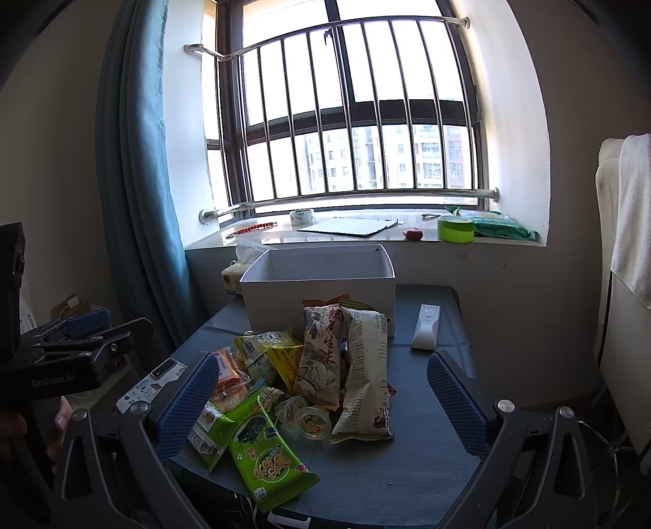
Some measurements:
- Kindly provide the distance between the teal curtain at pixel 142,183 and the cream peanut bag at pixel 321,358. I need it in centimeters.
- approximately 73.7 cm
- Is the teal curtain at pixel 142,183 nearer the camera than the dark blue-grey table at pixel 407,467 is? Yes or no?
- no
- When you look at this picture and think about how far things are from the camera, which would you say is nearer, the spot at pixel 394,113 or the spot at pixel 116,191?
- the spot at pixel 116,191
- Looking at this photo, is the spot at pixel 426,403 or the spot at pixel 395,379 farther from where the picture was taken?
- the spot at pixel 395,379
